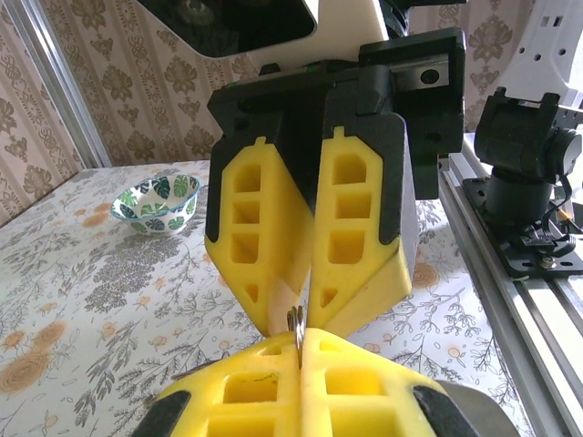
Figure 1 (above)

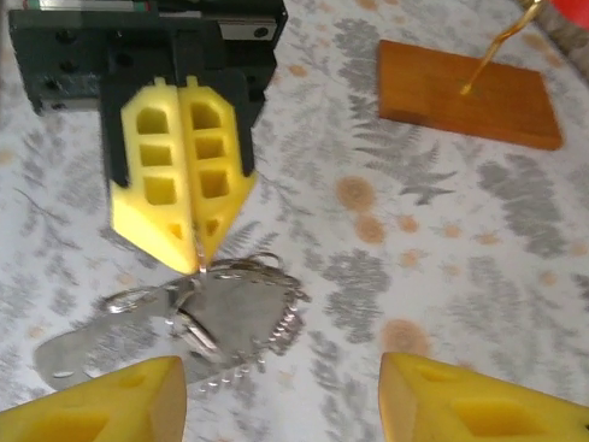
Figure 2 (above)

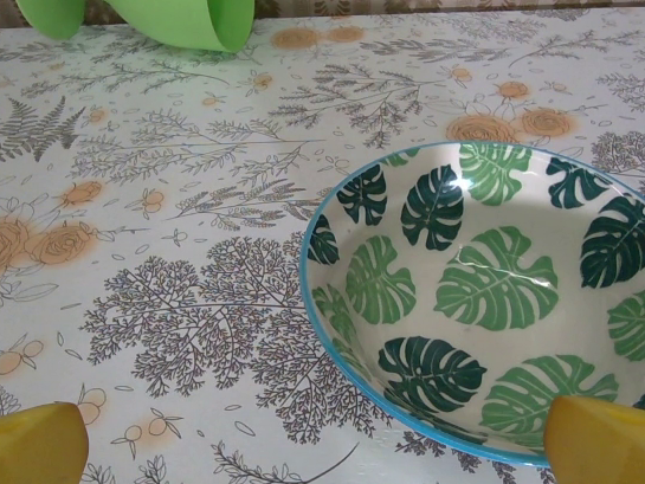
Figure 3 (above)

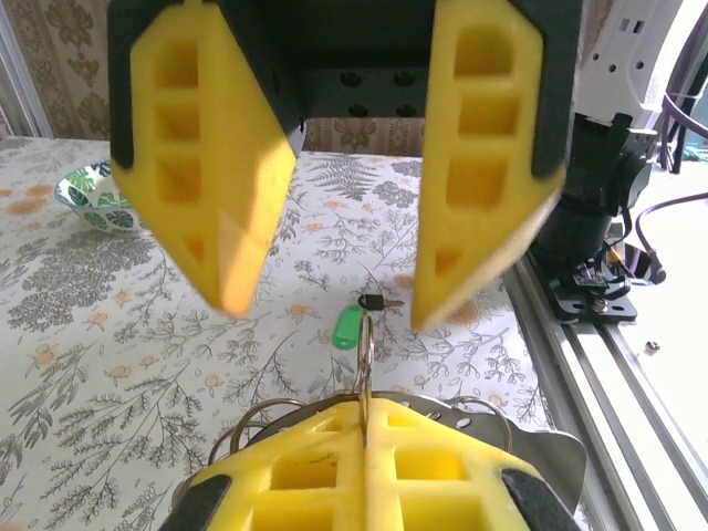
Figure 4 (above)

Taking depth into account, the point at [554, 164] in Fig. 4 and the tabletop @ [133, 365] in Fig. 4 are 32.5 cm apart.
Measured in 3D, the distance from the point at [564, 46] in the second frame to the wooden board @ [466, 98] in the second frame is 25.3 cm.
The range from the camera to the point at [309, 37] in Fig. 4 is 11.6 cm.
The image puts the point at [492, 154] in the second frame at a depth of 52.1 cm.
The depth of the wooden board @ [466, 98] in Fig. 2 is 53.8 cm.
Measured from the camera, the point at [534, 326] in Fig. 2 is 41.6 cm away.
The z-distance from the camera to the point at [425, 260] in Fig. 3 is 19.6 cm.
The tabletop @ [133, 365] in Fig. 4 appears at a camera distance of 31.5 cm.
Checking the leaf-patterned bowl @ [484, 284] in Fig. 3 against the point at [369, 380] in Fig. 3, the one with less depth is the point at [369, 380] in Fig. 3.
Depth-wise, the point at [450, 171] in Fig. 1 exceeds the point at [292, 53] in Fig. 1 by 41.4 cm.
